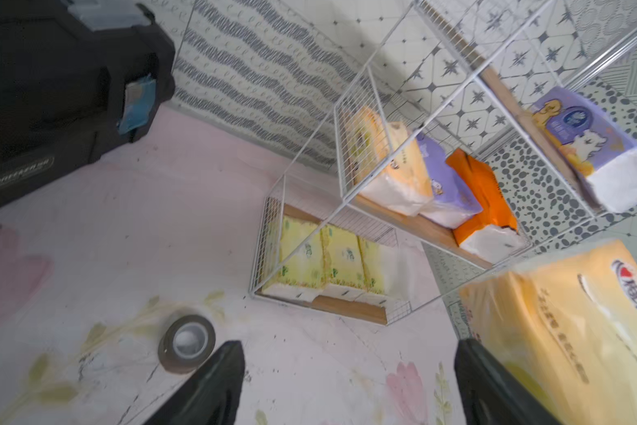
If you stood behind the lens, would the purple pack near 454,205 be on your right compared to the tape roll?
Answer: yes
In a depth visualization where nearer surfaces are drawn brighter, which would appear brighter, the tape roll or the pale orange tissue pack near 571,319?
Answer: the pale orange tissue pack
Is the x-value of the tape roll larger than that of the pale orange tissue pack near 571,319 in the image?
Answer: no
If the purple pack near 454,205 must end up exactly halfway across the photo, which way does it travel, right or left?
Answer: left
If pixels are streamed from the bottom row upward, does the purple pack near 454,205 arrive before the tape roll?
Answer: no
